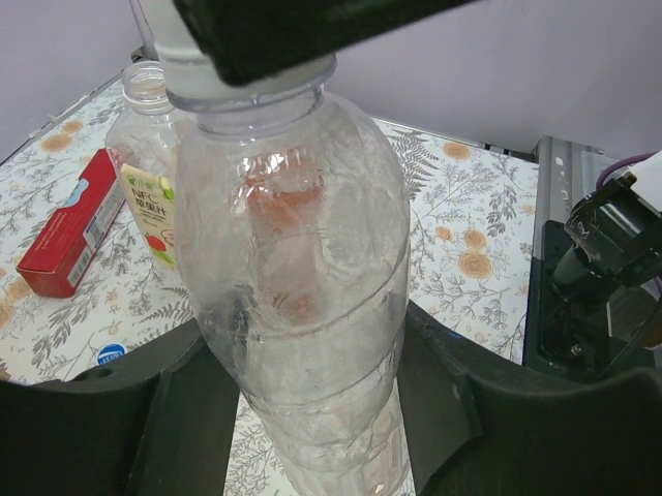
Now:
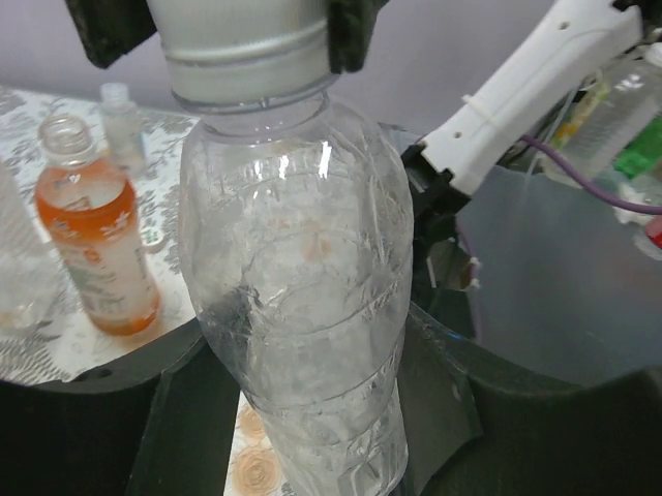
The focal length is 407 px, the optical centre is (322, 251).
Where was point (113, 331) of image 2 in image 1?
hidden
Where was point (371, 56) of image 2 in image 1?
[577, 67]
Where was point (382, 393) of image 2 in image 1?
moved
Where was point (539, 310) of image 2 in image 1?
out of view
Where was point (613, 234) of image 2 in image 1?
out of view
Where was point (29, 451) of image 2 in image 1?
on the gripper
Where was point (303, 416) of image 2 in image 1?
moved
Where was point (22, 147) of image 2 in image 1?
hidden
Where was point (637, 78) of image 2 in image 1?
out of view
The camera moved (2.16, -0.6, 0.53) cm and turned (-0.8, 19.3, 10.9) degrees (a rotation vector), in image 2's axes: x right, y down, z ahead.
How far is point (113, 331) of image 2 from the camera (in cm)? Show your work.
Same point in image 1: hidden, so can't triangulate
Estimated depth: about 38.0 cm
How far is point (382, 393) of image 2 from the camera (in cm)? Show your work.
Same point in image 1: it moved, so can't triangulate
Estimated depth: about 10.7 cm
